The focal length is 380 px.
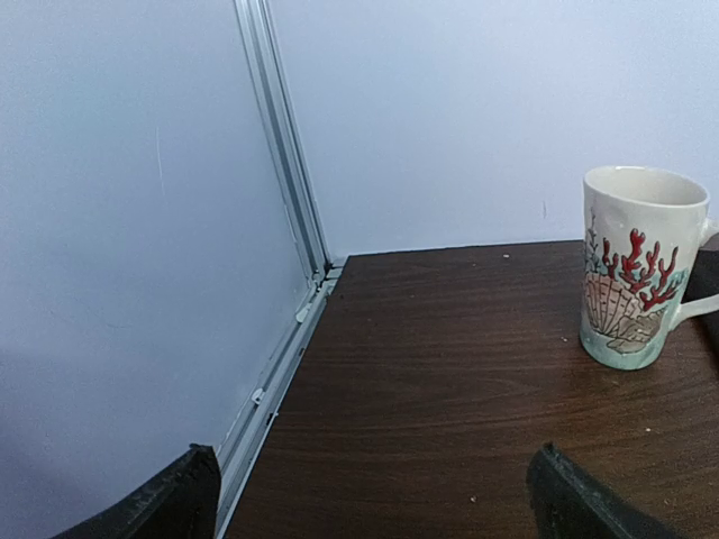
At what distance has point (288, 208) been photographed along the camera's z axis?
1.583 feet

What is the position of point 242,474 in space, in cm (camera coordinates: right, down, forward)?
(-9.1, 13.7, 23.3)

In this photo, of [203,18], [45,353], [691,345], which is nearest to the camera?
[45,353]

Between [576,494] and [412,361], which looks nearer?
[576,494]

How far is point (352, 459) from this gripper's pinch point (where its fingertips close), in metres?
0.15

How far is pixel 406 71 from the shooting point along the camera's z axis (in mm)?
387

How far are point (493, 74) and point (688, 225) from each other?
0.28 metres

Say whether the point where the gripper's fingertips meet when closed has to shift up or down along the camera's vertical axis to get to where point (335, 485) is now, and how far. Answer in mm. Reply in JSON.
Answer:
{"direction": "down", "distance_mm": 78}

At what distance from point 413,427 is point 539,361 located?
0.375ft

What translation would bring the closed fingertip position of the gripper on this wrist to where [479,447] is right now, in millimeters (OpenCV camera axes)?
(70, 56, 128)

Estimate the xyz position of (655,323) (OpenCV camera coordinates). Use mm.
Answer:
(200, 30, 212)

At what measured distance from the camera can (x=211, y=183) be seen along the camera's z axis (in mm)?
327

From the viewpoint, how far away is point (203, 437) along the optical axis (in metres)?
0.28

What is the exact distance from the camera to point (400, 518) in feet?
0.62

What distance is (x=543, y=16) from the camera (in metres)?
0.32

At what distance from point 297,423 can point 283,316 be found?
198 millimetres

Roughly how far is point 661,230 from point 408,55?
0.33m

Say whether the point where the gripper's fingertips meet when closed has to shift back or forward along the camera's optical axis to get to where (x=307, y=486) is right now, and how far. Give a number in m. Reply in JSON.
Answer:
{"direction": "forward", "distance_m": 0.125}

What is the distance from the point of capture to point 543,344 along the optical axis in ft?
0.95

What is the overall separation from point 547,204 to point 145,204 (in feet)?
1.42

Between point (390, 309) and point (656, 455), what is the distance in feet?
0.90

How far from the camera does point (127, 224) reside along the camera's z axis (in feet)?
0.74

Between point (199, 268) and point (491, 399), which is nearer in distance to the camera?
point (491, 399)

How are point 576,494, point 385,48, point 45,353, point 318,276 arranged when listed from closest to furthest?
1. point 576,494
2. point 45,353
3. point 385,48
4. point 318,276

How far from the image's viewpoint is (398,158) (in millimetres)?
444

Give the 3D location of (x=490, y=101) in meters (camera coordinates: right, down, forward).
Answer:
(0.137, -0.205, 0.385)
